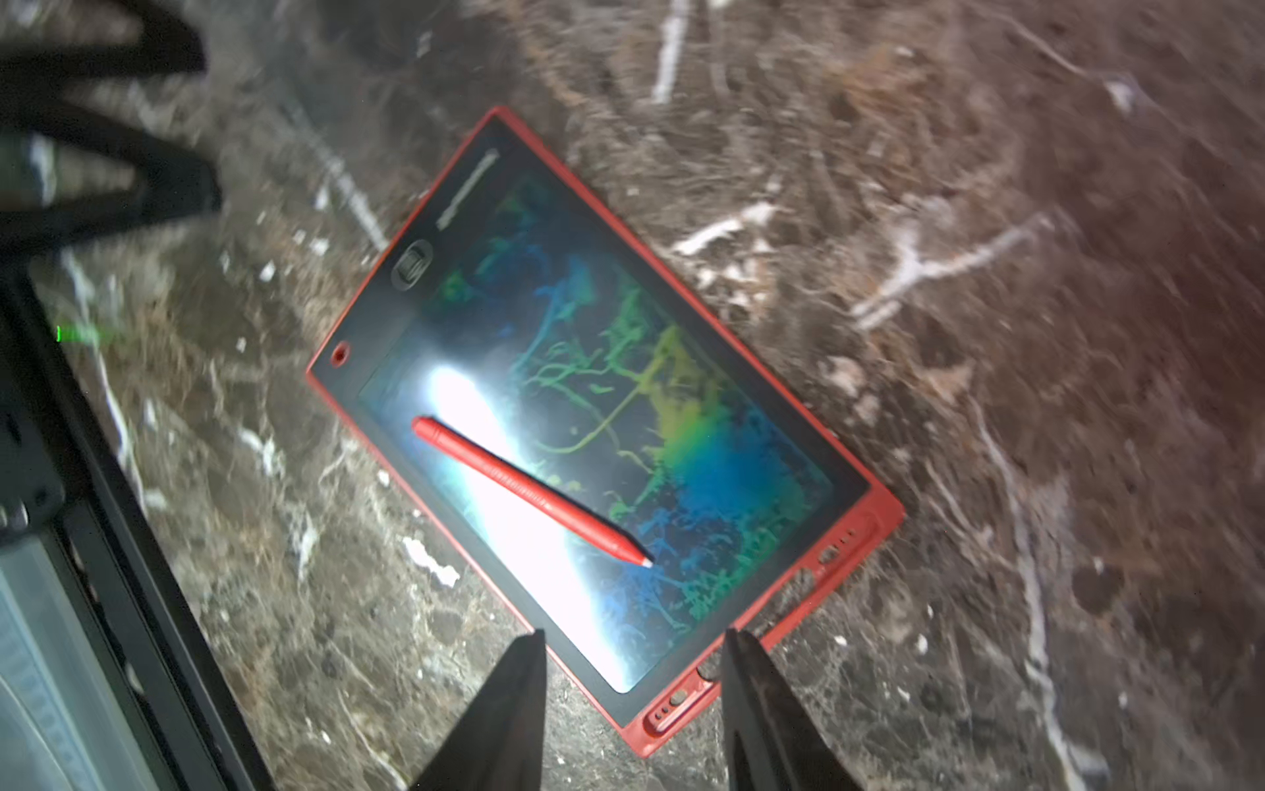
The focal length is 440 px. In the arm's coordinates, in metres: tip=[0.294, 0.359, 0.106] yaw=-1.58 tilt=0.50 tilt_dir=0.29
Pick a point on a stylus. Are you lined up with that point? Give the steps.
Stylus: at (437, 435)
Going straight down, the gripper lands at: (663, 539)
Gap right in the image ≈ -0.100 m
Gap up in the image ≈ 0.038 m
Image right, in the arm's axes = (cos(yaw), sin(yaw)) = (cos(-1.58), sin(-1.58)) = (-0.009, -1.000)
Image up, in the arm's axes = (-sin(yaw), cos(yaw)) = (1.000, -0.009)
Move = gap right × image right + gap up × image up = -0.100 × (-0.009, -1.000) + 0.038 × (1.000, -0.009) = (0.039, 0.100) m
Goal = tip + move = (0.294, 0.359) + (0.039, 0.100) = (0.333, 0.459) m
Distance to move = √(0.039² + 0.100²) = 0.107 m
Lined up (within 0.02 m)? 0.107 ≥ 0.02, so no
